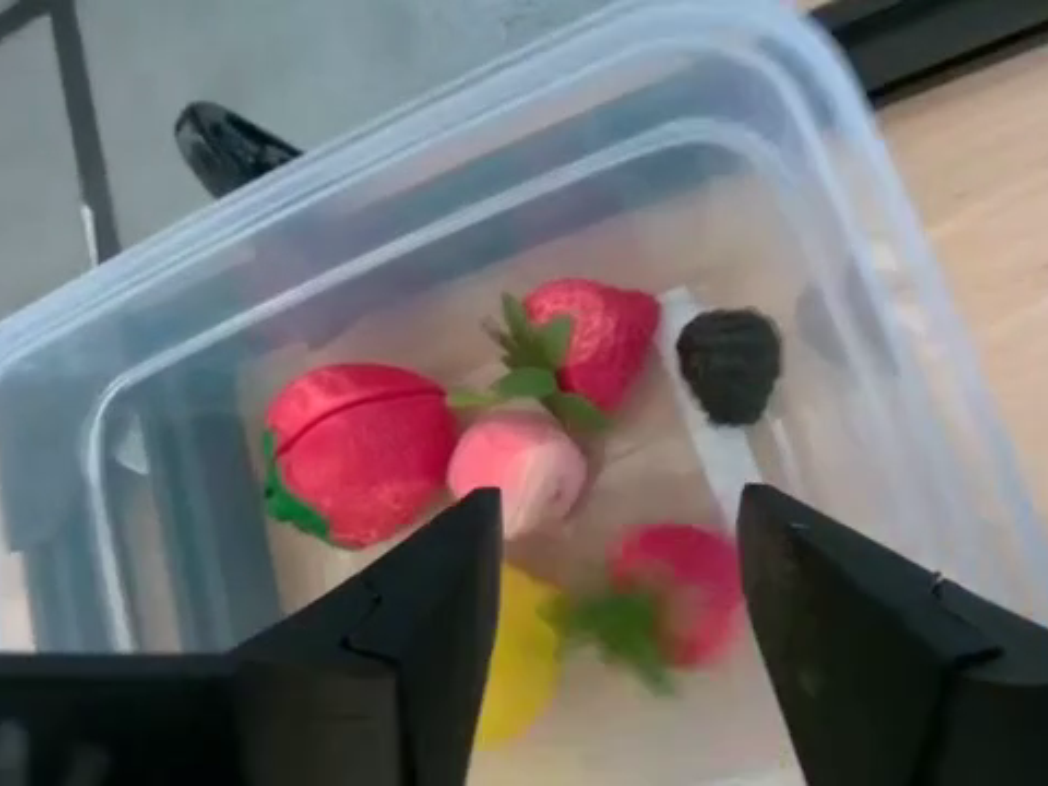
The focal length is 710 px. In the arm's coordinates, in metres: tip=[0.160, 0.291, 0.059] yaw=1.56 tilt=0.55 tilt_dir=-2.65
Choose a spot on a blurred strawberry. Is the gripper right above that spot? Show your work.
Blurred strawberry: at (677, 594)
Going straight down, the gripper lands at: (666, 511)
Gap right in the image ≈ 0.004 m
Gap up in the image ≈ -0.020 m
Image right, in the arm's axes = (cos(yaw), sin(yaw)) = (cos(1.56), sin(1.56)) = (0.011, 1.000)
Image up, in the arm's axes = (-sin(yaw), cos(yaw)) = (-1.000, 0.011)
Move = gap right * image right + gap up * image up = 0.004 * (0.011, 1.000) + (-0.020) * (-1.000, 0.011) = (0.020, 0.004) m
New position = tip + move = (0.160, 0.291) + (0.020, 0.004) = (0.180, 0.295) m
Distance to move = sqrt(0.020^2 + 0.004^2) = 0.02040 m
Lined up (within 0.02 m)? 0.02040 >= 0.02, so no
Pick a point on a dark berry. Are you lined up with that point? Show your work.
Dark berry: at (730, 359)
Going straight down, the gripper lands at: (666, 511)
Gap right in the image ≈ 0.019 m
Gap up in the image ≈ 0.035 m
Image right, in the arm's axes = (cos(yaw), sin(yaw)) = (cos(1.56), sin(1.56)) = (0.011, 1.000)
Image up, in the arm's axes = (-sin(yaw), cos(yaw)) = (-1.000, 0.011)
Move = gap right * image right + gap up * image up = 0.019 * (0.011, 1.000) + 0.035 * (-1.000, 0.011) = (-0.035, 0.019) m
New position = tip + move = (0.160, 0.291) + (-0.035, 0.019) = (0.125, 0.310) m
Distance to move = sqrt((-0.035)^2 + 0.019^2) = 0.040 m
Lined up (within 0.02 m)? 0.040 >= 0.02, so no
